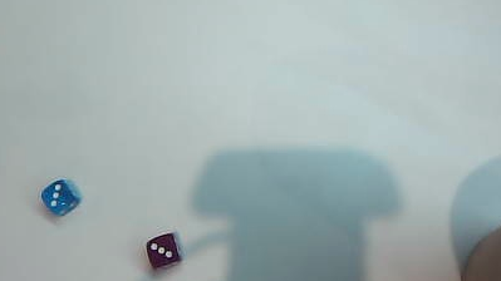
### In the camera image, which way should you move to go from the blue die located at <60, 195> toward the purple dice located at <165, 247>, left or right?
Right

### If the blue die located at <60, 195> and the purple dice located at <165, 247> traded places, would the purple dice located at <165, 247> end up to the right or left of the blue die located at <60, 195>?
Left

